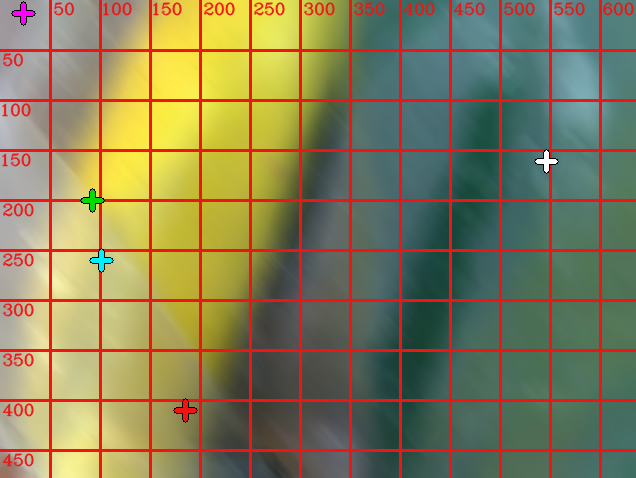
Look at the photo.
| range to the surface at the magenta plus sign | 13.4 cm |
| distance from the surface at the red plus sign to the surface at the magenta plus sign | 7.1 cm |
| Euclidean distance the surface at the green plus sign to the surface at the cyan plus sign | 0.9 cm |
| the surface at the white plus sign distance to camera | 10.3 cm |
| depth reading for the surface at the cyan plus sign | 11.8 cm |
